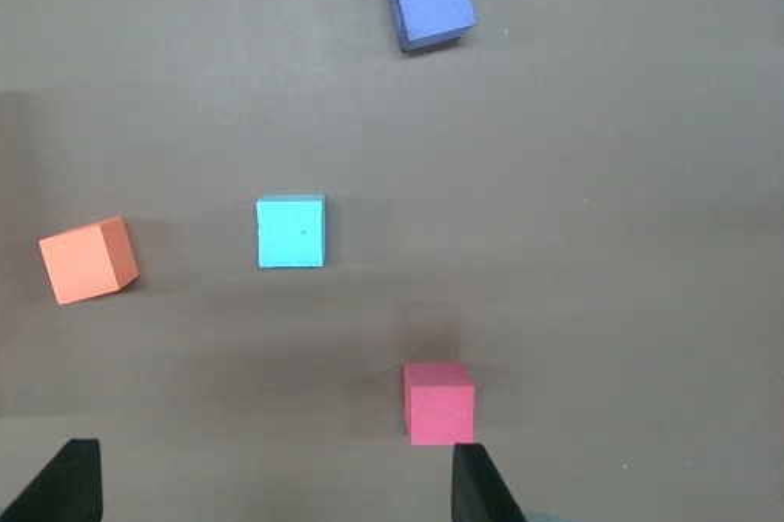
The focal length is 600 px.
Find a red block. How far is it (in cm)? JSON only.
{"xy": [439, 405], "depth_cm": 55.4}
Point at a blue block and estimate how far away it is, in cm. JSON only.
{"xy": [290, 231], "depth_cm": 52.9}
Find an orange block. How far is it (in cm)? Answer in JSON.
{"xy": [87, 261], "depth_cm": 53.8}
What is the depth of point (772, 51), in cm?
55.4
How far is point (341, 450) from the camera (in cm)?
62.5
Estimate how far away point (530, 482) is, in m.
0.625
